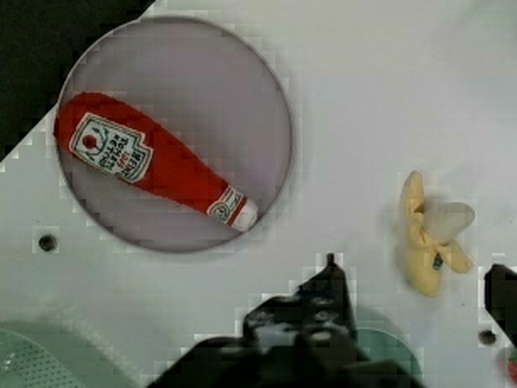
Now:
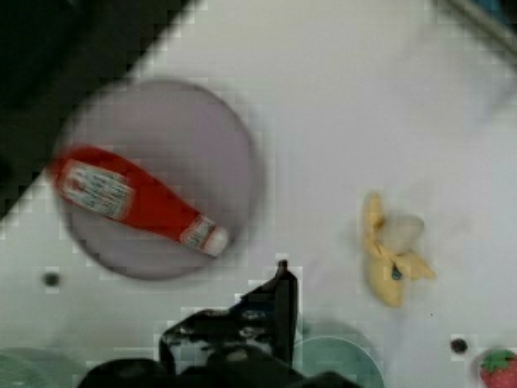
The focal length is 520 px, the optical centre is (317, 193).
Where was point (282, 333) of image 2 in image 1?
on the gripper
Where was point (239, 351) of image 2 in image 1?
on the gripper
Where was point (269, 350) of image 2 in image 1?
on the gripper
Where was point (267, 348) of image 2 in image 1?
on the gripper
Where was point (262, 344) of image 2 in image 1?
on the gripper
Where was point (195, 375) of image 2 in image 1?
on the gripper
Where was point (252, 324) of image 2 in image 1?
on the gripper
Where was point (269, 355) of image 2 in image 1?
on the gripper
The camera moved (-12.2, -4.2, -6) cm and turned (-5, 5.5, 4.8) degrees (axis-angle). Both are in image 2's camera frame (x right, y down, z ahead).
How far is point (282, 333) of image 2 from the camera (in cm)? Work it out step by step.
Same point in image 1: it moves with the camera, so can't triangulate
Depth ≈ 11.6 cm
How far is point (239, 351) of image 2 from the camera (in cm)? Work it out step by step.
Same point in image 1: it moves with the camera, so can't triangulate
Depth ≈ 10.1 cm
